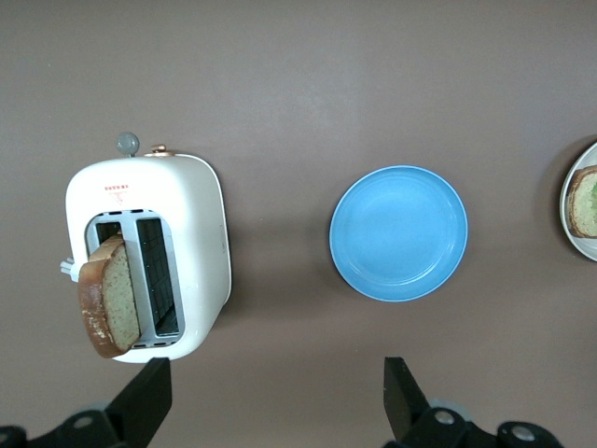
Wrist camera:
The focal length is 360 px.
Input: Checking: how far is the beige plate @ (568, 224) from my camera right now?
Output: From the lens, the beige plate @ (568, 224) is about 20.5 in away.
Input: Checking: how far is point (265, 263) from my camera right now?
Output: From the lens, point (265, 263) is about 21.3 in away.
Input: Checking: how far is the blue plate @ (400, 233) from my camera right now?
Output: From the lens, the blue plate @ (400, 233) is about 21.0 in away.
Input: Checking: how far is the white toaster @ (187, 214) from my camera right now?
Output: From the lens, the white toaster @ (187, 214) is about 14.5 in away.
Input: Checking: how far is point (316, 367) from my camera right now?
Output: From the lens, point (316, 367) is about 22.6 in away.
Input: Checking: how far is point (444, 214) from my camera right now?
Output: From the lens, point (444, 214) is about 20.6 in away.
